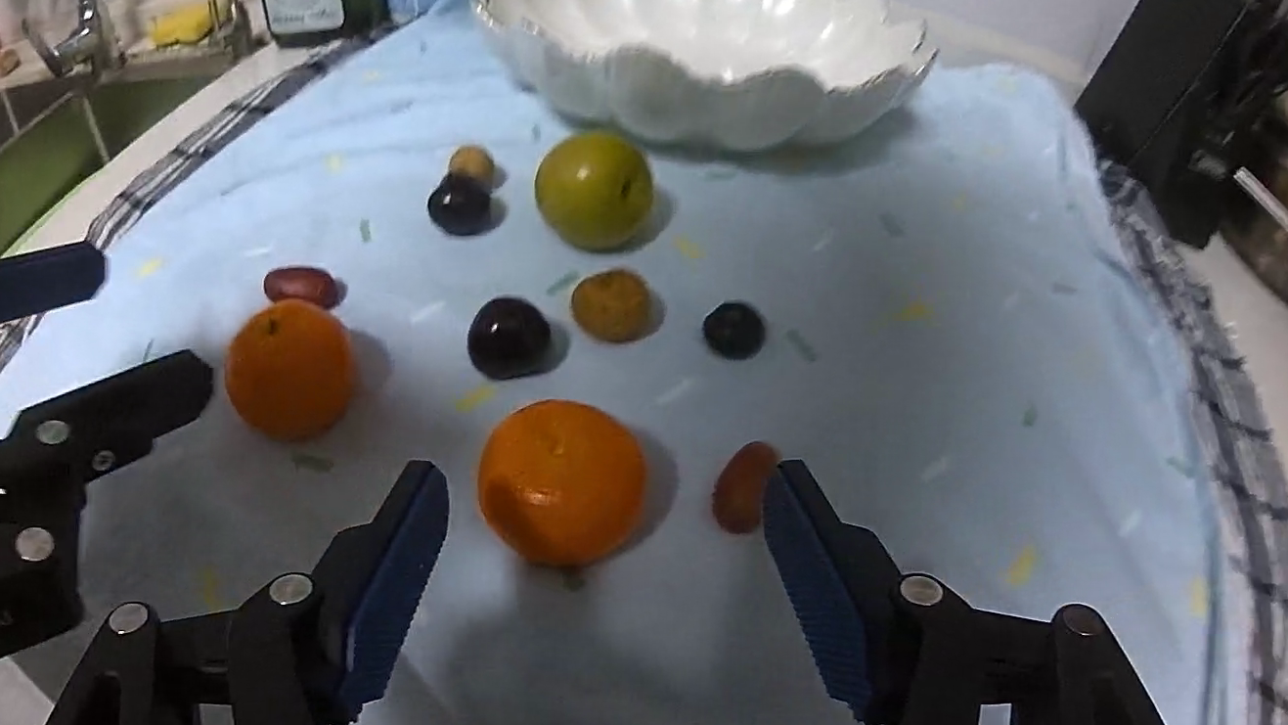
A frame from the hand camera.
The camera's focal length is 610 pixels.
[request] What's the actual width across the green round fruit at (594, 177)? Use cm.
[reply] 4.7 cm.
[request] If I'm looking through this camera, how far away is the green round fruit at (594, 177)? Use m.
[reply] 0.229 m.
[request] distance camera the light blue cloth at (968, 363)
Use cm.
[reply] 21.1 cm.
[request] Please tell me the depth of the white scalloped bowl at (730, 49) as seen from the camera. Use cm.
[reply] 41.6 cm.
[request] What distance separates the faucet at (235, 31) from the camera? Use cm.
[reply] 46.0 cm.
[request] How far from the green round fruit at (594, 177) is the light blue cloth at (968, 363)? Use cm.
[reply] 16.8 cm.
